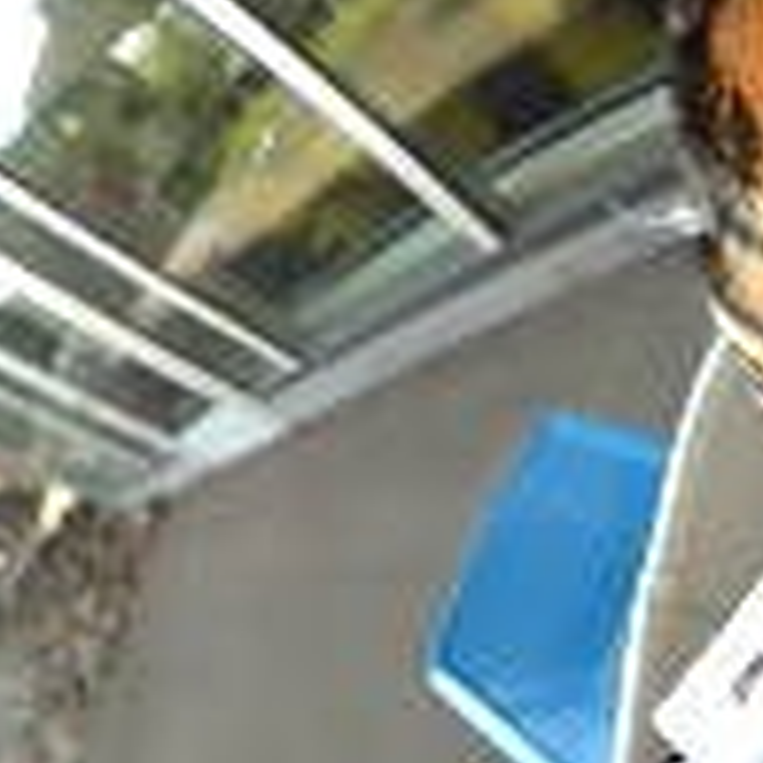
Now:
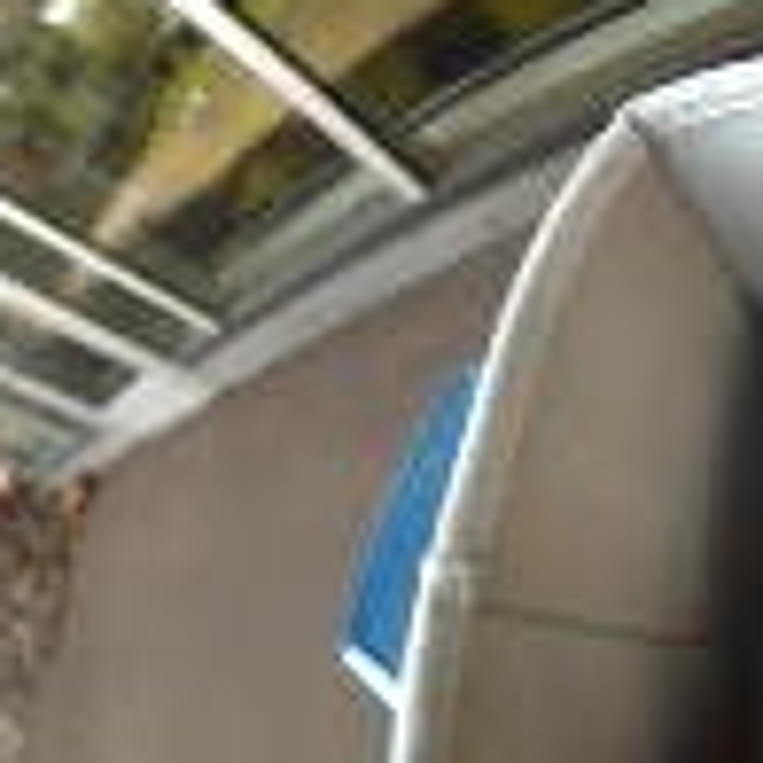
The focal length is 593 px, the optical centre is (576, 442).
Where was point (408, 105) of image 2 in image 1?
[480, 155]
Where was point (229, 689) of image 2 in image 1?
[295, 708]
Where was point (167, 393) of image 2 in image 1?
[241, 425]
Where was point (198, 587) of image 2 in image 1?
[267, 610]
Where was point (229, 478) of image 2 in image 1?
[301, 507]
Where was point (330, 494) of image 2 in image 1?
[403, 525]
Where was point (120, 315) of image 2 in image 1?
[195, 346]
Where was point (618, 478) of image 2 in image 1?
[747, 522]
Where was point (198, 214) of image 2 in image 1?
[272, 252]
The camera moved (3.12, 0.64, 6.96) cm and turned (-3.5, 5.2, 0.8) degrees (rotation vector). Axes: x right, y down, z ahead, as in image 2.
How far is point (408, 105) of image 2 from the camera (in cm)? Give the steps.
Match in image 1: (480, 155)
Lens distortion: too large to triangulate
Estimated depth: about 139.2 cm
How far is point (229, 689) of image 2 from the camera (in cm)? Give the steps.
Match in image 1: (295, 708)
Lens distortion: too large to triangulate
Estimated depth: about 161.8 cm
